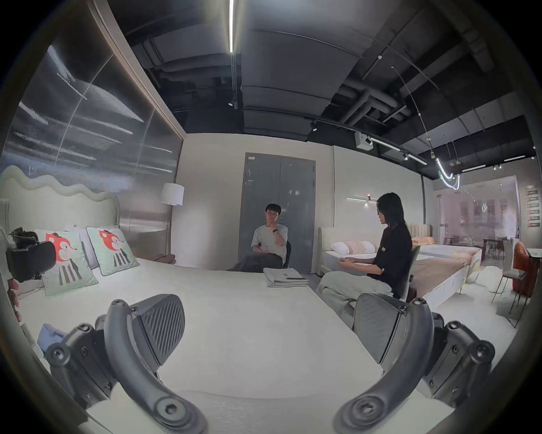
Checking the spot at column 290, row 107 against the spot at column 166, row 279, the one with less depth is the spot at column 166, row 279.
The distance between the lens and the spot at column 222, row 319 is 0.60 meters.
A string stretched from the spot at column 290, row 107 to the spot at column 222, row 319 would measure 2.76 meters.
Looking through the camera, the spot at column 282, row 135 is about 3.03 meters away.
